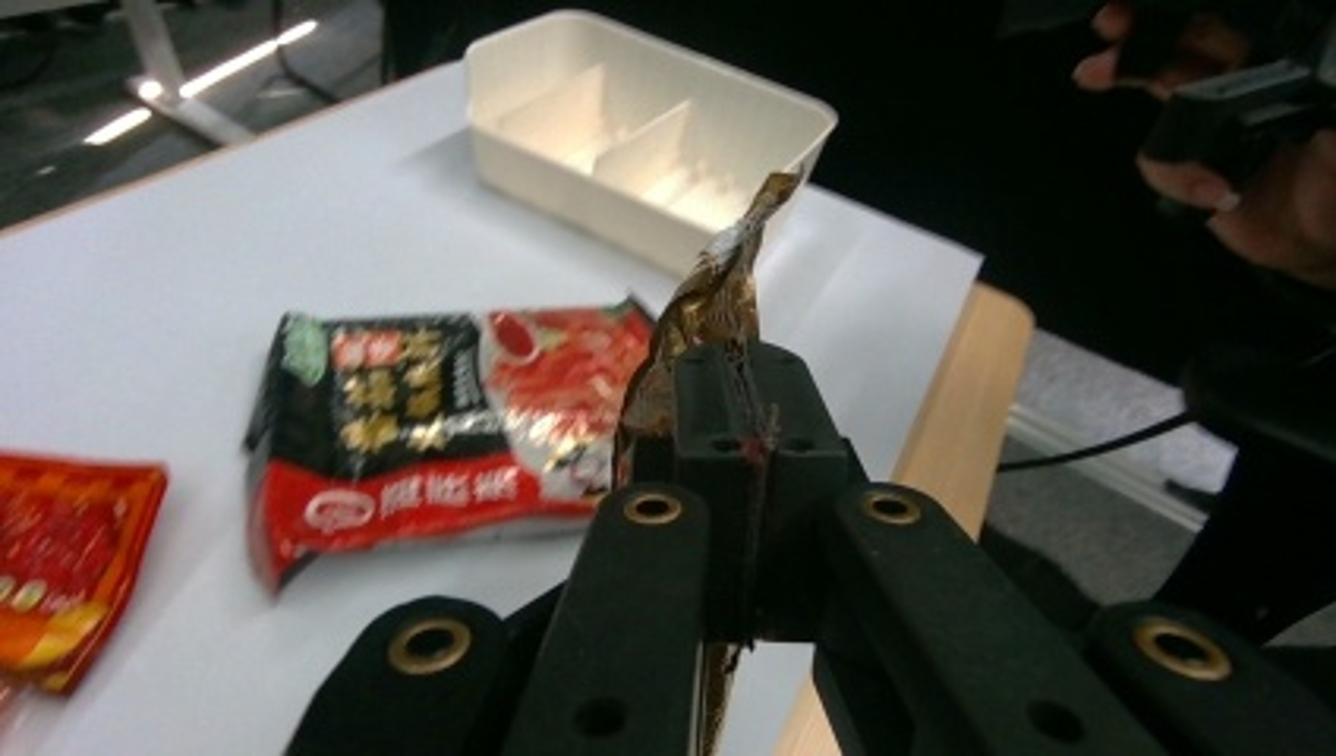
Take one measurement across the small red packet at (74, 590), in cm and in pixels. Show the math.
True size: about 9.3 cm
Endpoints: (68, 692), (84, 460)
Apparent size = sqrt((84 - 68)^2 + (692 - 460)^2) = 233 px
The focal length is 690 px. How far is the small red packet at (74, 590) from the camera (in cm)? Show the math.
Depth = focal length * true size / apparent size = 690 * 9.3 / 233 = 27.5 cm
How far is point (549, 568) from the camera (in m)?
0.31
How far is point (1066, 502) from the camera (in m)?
1.27
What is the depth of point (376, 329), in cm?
35.9
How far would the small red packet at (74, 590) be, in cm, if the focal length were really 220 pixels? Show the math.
Depth = focal length * true size / apparent size = 220 * 9.3 / 233 = 8.8 cm
